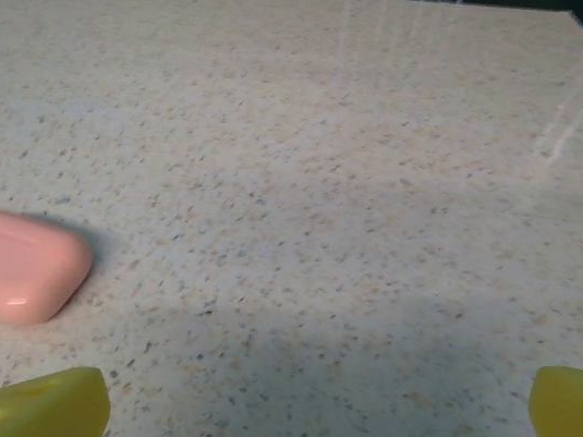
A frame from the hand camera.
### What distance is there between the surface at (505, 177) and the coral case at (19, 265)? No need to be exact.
Roughly 25 cm.

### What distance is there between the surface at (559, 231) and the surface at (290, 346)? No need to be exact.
Roughly 16 cm.

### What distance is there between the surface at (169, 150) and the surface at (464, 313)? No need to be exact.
Roughly 18 cm.

